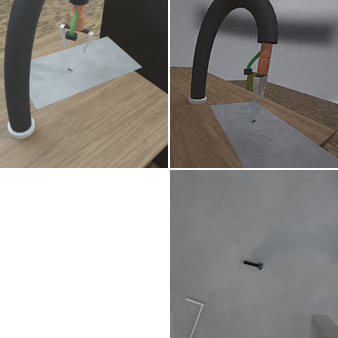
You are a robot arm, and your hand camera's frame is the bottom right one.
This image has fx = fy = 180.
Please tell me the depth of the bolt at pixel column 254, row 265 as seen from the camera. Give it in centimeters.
About 20 centimeters.
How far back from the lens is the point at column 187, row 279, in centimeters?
That's 20 centimeters.
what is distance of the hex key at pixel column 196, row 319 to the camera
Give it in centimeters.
I'd say 21 centimeters.
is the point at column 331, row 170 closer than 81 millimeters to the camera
no
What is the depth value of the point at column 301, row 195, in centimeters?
Roughly 20 centimeters.
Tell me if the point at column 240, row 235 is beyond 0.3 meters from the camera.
no
